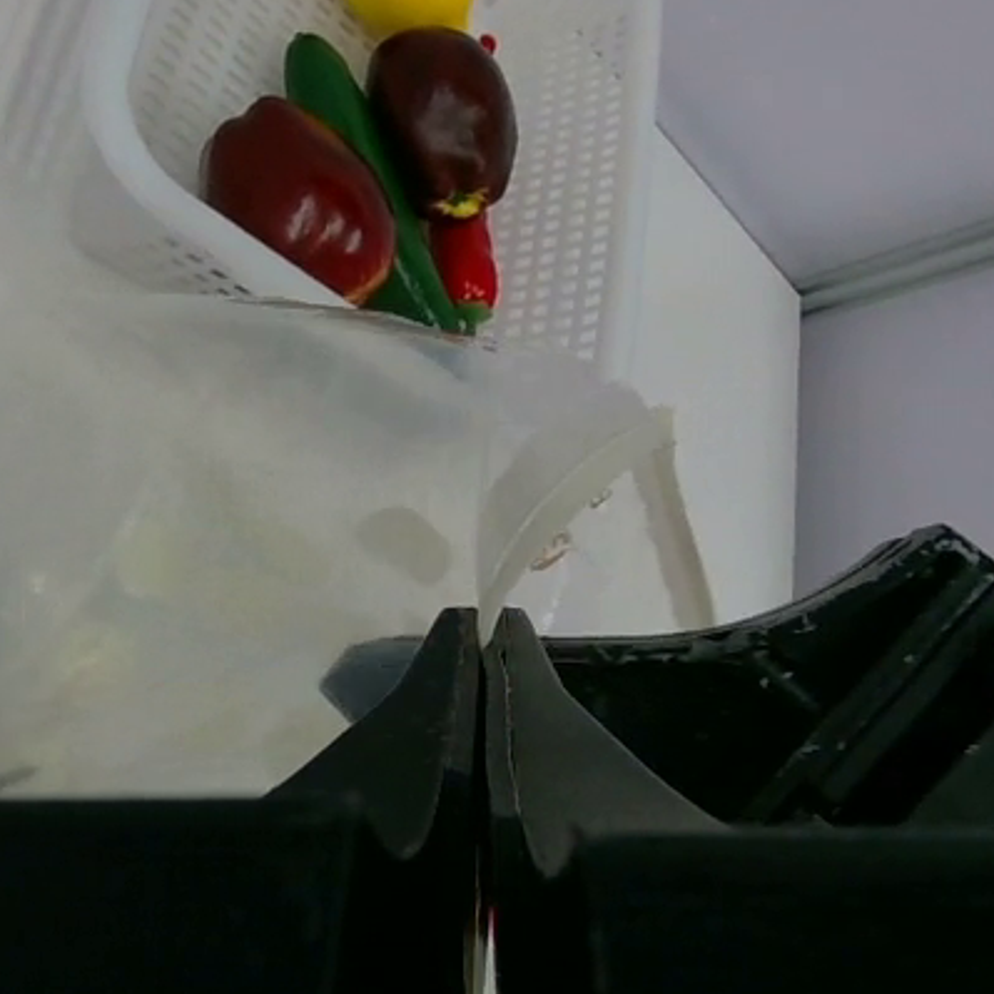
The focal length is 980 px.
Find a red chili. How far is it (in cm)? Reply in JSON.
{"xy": [459, 245], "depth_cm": 48.2}
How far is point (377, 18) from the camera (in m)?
0.481
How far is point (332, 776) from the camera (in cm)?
8.4
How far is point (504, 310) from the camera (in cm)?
50.1
